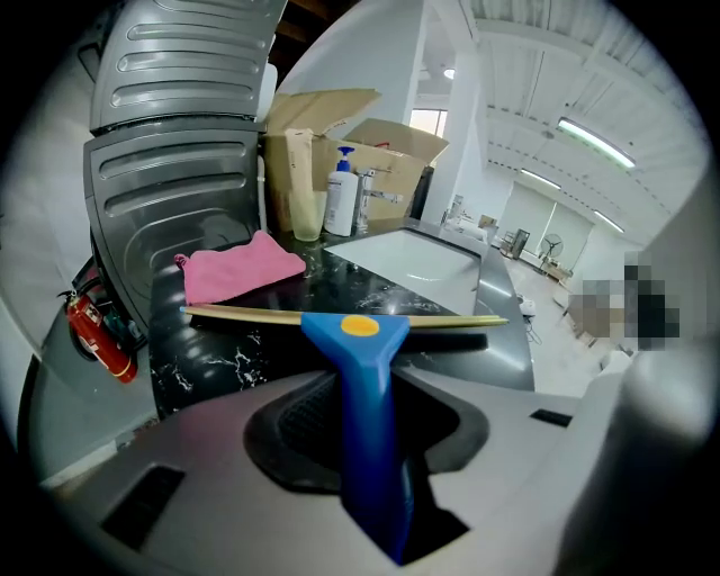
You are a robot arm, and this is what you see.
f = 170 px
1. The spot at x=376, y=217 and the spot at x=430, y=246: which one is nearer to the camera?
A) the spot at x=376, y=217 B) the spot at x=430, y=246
B)
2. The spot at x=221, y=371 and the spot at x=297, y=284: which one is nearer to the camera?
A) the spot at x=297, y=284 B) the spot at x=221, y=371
B)
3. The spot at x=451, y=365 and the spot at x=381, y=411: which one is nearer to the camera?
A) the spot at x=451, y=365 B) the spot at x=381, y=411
B)
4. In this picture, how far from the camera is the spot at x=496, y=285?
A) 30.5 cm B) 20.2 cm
A)
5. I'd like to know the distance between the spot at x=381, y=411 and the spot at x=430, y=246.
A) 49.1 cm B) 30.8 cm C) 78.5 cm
A)
